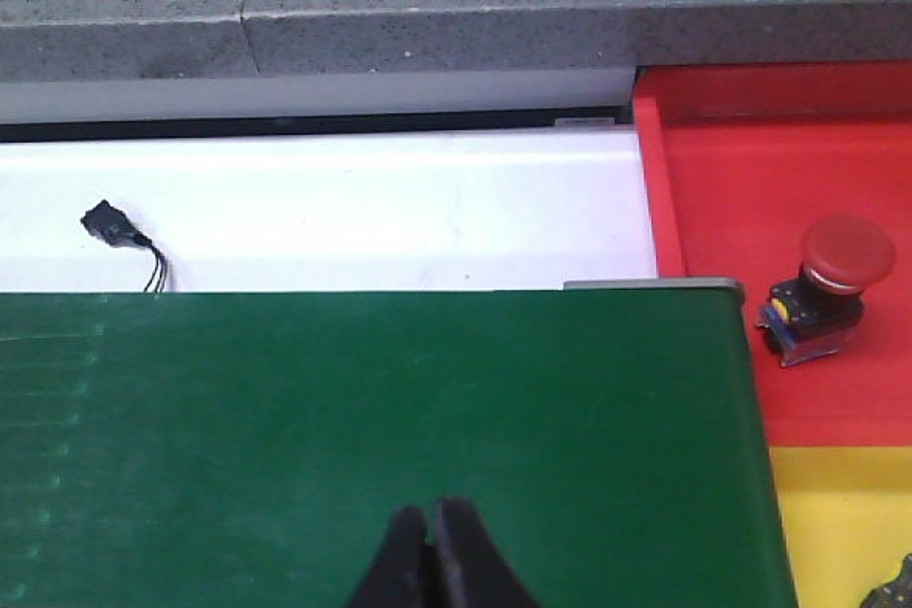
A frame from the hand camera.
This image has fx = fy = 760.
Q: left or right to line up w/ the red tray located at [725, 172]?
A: right
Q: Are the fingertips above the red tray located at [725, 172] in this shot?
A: no
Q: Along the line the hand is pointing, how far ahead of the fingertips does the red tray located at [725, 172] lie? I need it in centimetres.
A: 35.7
